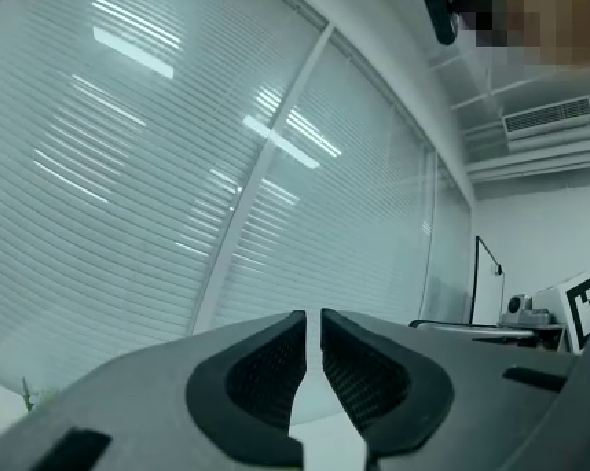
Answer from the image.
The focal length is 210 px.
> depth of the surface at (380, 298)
about 33.0 in
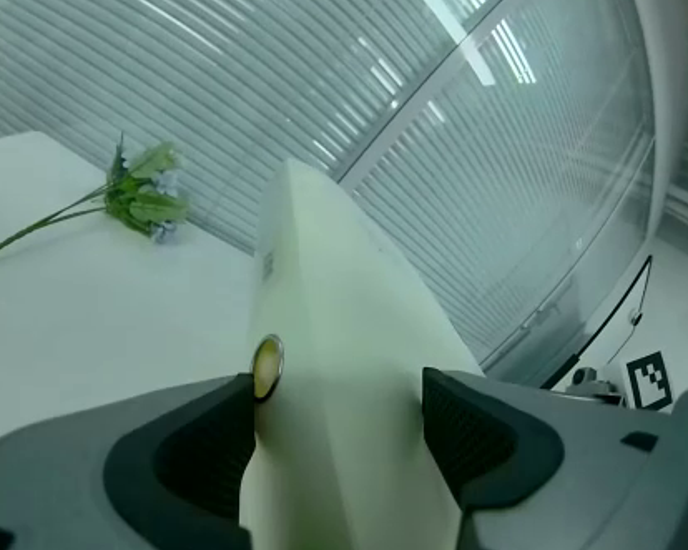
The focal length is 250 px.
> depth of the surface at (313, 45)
about 12.2 in
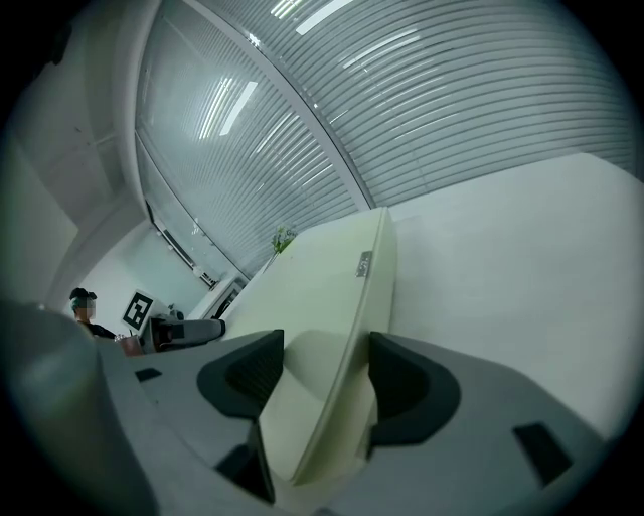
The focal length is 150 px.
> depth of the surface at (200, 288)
about 90.0 in
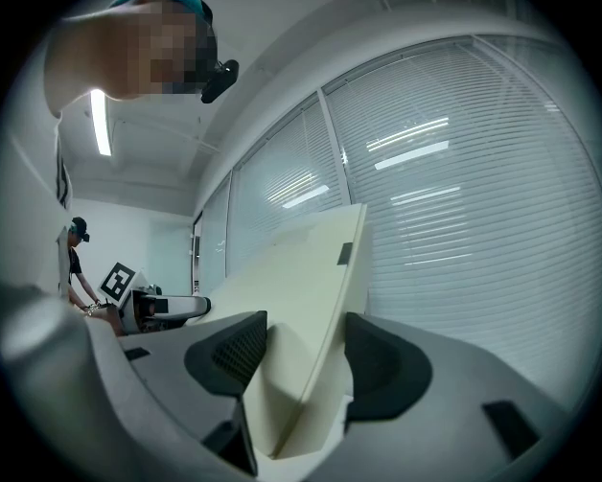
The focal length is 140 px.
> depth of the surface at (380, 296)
about 16.1 in
